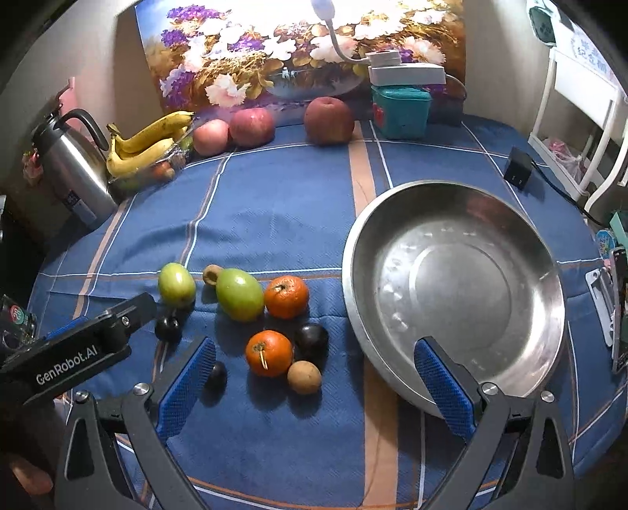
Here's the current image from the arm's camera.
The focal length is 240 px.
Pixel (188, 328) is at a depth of 21 centimeters.
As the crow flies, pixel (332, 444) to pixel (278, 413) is 5 centimeters.
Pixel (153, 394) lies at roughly 6 centimeters from the camera.
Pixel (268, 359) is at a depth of 16 centimeters.
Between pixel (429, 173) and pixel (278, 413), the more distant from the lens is pixel (429, 173).
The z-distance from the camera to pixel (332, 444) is 14 centimeters.
